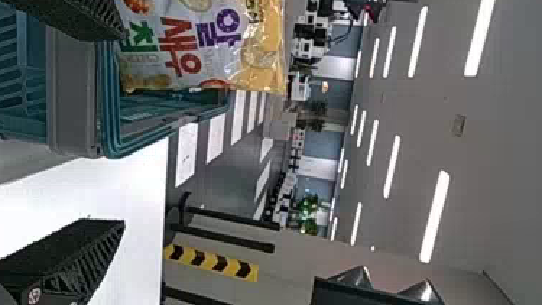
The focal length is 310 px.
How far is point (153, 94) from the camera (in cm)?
50.4
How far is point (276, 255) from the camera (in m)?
2.690
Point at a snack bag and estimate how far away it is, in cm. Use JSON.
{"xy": [201, 10], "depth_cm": 35.6}
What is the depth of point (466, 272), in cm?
271.6
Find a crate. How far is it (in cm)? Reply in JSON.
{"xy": [55, 103], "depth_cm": 19.9}
